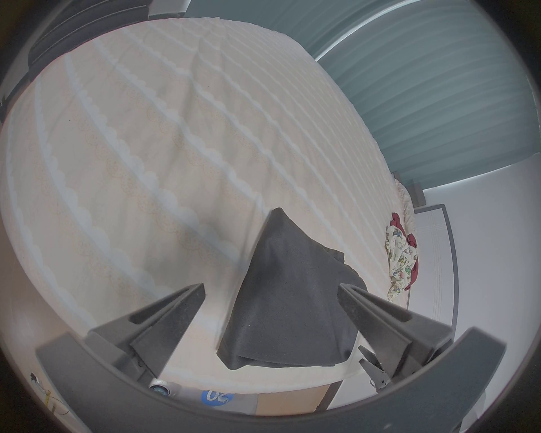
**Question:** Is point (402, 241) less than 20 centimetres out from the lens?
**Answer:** No.

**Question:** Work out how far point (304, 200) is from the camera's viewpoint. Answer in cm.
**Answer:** 25.1 centimetres.

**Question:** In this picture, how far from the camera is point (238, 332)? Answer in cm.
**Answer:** 12.5 centimetres.

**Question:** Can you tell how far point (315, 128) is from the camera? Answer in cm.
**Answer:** 33.9 centimetres.

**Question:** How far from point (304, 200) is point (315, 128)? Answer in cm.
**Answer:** 22.8 centimetres.

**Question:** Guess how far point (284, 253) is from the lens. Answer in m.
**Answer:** 0.175 metres.

